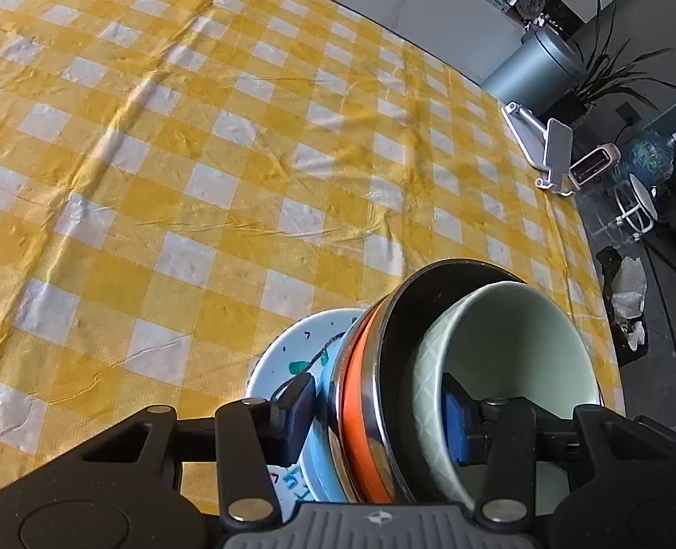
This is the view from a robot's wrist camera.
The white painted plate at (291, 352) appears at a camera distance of 218 mm.
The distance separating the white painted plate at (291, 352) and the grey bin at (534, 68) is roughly 1479 mm.
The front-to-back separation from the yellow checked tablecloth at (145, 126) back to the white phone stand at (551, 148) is 229 mm.
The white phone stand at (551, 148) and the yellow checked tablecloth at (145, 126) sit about 462 mm from each other.
